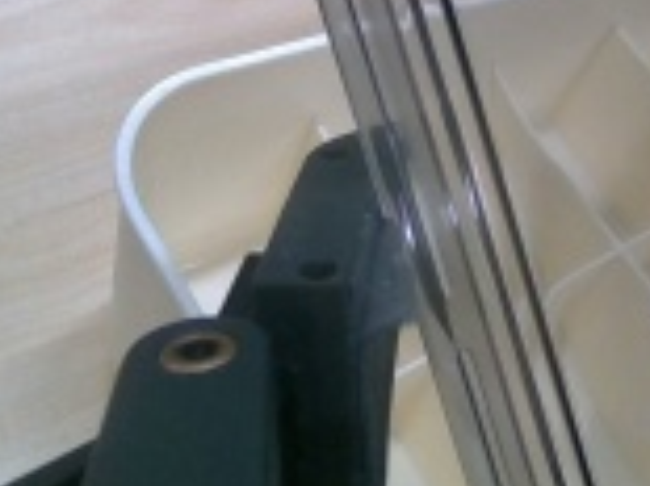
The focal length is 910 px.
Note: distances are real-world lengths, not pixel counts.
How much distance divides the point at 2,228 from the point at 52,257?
1.4 centimetres

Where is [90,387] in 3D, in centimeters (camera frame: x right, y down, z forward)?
(-5.4, 3.3, 22.9)

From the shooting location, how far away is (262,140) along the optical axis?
217mm

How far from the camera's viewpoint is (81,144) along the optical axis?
26.0 centimetres

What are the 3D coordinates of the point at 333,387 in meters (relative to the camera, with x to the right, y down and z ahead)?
(0.001, 0.012, 0.078)

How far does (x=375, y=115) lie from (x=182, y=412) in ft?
0.12

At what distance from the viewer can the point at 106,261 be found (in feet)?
0.80

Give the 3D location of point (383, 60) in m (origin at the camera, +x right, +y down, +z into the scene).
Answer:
(0.006, -0.018, 0.090)

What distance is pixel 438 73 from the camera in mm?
88

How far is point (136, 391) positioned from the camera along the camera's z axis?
0.226 ft

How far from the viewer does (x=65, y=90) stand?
0.875ft

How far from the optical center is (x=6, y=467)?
0.22m

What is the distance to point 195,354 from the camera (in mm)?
74

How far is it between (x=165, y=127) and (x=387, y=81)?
10.5 cm

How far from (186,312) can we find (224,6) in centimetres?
16.3

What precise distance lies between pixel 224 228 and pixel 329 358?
0.17m

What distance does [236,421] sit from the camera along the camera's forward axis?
2.57 inches
